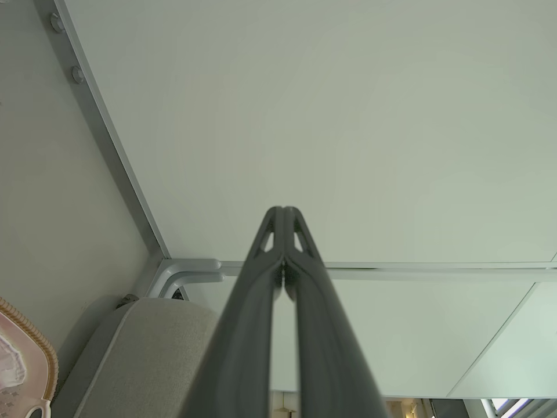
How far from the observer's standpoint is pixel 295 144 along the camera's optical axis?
25.34 inches

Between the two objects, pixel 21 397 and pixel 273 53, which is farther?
pixel 273 53

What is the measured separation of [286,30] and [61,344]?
73.1 centimetres

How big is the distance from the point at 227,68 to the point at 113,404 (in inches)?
26.12

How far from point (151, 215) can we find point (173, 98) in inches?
14.16

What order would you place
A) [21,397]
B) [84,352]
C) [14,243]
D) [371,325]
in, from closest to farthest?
[21,397], [14,243], [84,352], [371,325]

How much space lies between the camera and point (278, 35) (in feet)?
1.700

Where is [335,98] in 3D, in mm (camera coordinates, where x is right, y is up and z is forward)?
(112, 217, 574)

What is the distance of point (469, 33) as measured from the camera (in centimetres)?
47.5

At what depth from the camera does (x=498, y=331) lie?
3.208 ft

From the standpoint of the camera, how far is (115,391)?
49.9 cm

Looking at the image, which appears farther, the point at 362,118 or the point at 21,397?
the point at 362,118

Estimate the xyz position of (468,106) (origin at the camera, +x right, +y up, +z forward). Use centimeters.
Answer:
(36.3, 19.6, 54.6)

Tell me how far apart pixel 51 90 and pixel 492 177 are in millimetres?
920

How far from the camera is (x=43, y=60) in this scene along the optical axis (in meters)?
0.506

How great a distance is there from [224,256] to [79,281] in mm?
396

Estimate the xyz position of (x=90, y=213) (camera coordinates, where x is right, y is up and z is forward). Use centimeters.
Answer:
(-41.8, -1.1, 62.1)

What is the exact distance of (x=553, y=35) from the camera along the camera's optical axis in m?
0.456

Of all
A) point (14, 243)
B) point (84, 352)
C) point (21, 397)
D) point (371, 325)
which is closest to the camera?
point (21, 397)

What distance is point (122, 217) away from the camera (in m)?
0.736

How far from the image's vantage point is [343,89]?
1.839 feet

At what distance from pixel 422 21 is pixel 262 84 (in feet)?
0.966
